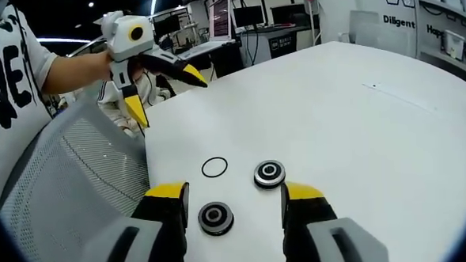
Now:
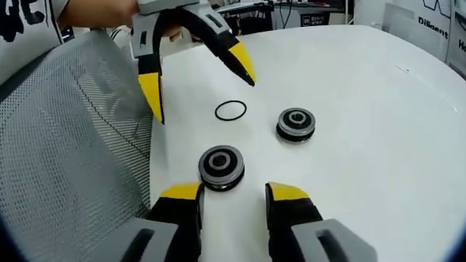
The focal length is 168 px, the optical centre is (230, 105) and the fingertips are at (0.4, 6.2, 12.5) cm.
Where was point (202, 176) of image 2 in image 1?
[202, 226]
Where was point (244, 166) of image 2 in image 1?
[232, 216]
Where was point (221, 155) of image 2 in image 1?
[214, 210]
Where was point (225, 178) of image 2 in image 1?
[220, 227]
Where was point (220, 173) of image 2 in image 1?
[215, 224]
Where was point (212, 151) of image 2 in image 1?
[206, 207]
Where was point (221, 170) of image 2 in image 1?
[216, 222]
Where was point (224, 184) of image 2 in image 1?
[219, 231]
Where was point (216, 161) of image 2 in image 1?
[211, 215]
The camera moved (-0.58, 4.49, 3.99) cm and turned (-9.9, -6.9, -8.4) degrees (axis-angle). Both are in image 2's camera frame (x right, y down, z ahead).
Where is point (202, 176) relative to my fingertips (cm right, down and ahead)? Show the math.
Match in image 1: (202, 226)
Lens distortion: too large to triangulate
Depth ~ 13.6 cm
Right of the camera ~ -2.4 cm
Down from the camera ~ 6.2 cm
Offset = (right, down, depth) - fingertips = (-2.4, 6.2, 13.6) - (0.4, 6.2, 12.5) = (-2.8, 0.0, 1.1) cm
Would the fingertips close on that exact spot? maybe
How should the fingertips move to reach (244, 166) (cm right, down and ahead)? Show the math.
Match in image 1: (232, 216)
Lens distortion: too large to triangulate
Depth ~ 14.5 cm
Right of the camera ~ 1.2 cm
Down from the camera ~ 5.6 cm
Offset = (right, down, depth) - fingertips = (1.2, 5.6, 14.5) - (0.4, 6.2, 12.5) = (0.8, -0.6, 2.0) cm
Would the fingertips close on that exact spot? no
